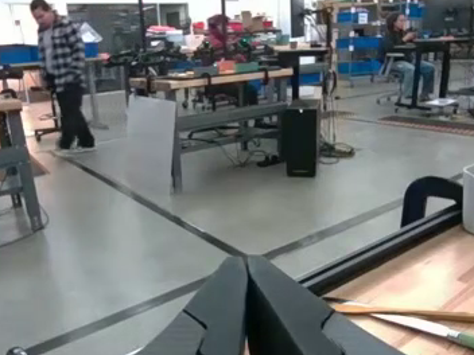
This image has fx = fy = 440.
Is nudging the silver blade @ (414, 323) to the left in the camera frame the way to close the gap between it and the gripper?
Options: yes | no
yes
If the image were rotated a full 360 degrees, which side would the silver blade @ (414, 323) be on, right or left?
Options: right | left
right
